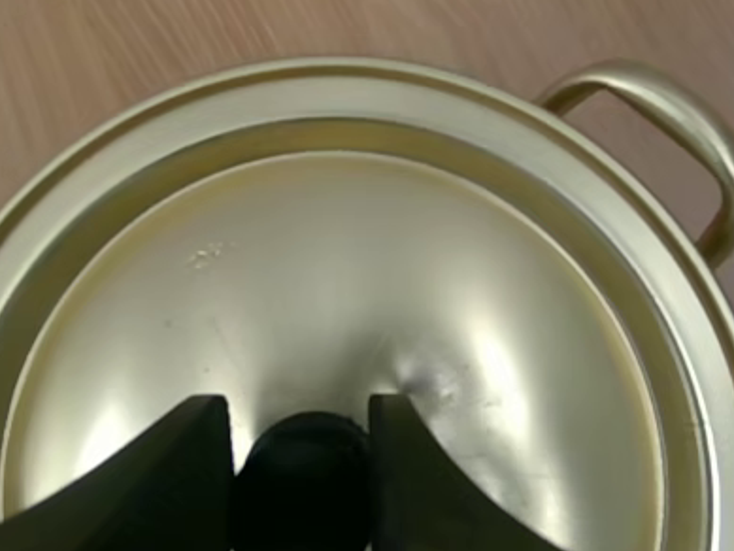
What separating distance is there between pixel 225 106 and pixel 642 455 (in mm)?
108

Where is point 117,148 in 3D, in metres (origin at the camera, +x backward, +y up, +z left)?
(-0.150, 0.026, 0.051)

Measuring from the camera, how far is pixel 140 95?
0.820ft

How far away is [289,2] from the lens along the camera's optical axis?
0.827 feet

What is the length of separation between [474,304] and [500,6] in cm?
14.2

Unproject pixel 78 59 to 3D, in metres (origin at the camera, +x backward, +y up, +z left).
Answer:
(-0.253, 0.076, 0.101)

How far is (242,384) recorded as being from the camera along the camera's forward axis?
15.1cm

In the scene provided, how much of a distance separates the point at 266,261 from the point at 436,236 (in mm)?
35

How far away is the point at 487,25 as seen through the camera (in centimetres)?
24.7

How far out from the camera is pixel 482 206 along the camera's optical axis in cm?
14.9

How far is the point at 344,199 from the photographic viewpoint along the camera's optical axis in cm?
15.2

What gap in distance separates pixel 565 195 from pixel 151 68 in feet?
0.547

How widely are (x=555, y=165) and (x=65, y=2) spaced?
199 millimetres

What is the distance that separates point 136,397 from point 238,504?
3.8 cm

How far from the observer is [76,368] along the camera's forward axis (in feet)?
0.504

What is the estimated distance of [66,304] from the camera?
154 millimetres

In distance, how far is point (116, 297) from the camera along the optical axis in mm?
154

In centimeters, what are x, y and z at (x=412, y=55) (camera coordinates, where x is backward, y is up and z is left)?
(-24.6, 7.5, -1.5)
